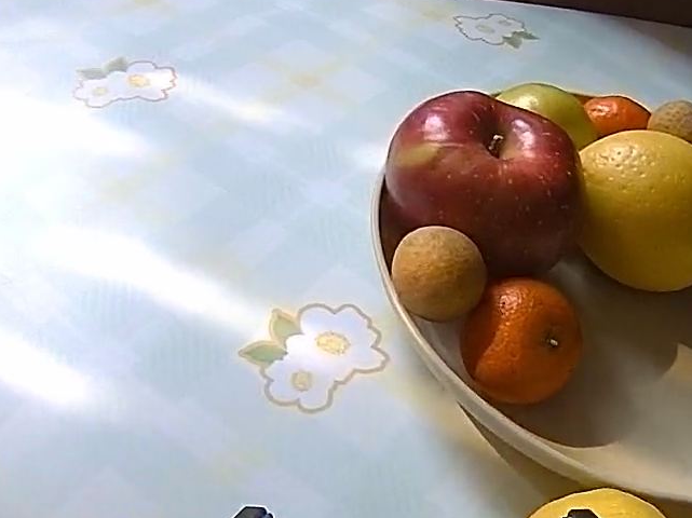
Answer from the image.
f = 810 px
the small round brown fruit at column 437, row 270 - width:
3 centimetres
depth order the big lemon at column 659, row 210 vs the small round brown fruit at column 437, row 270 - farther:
the big lemon
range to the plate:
27 centimetres
